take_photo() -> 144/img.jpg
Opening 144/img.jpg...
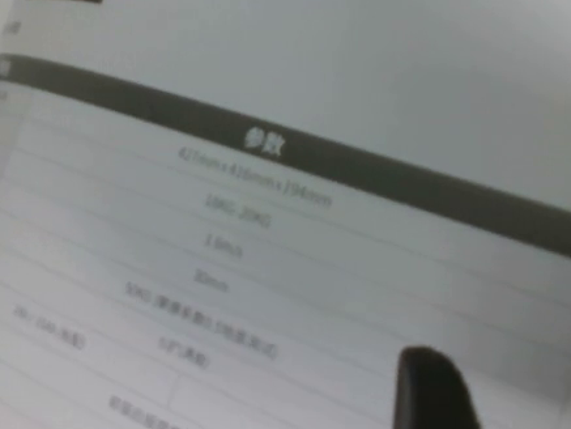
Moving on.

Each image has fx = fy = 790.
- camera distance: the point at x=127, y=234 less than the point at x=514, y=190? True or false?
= False.
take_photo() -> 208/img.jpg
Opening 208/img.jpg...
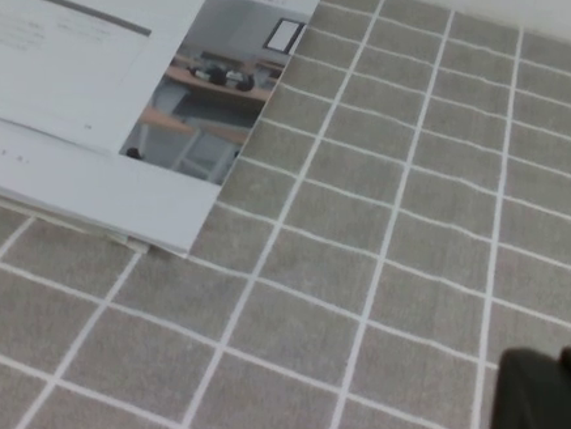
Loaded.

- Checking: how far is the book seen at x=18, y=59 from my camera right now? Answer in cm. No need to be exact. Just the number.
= 38
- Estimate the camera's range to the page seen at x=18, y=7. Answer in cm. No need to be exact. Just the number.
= 41
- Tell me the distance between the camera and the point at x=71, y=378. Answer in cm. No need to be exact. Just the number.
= 28
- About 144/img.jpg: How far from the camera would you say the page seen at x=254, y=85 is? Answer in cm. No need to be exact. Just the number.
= 17
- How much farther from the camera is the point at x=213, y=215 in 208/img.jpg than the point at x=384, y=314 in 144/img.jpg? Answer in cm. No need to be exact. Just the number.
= 20
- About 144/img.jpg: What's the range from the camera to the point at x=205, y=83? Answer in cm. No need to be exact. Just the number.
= 18
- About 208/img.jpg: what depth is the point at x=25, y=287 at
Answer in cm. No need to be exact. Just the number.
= 30
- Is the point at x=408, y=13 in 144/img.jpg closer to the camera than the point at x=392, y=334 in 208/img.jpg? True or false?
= True.
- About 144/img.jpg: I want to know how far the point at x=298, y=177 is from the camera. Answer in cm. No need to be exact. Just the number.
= 16
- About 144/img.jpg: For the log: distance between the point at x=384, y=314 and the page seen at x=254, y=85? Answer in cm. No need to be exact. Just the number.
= 6
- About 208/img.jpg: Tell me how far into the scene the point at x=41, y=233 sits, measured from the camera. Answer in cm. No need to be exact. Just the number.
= 33
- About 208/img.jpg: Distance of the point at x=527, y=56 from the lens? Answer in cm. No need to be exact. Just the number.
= 53
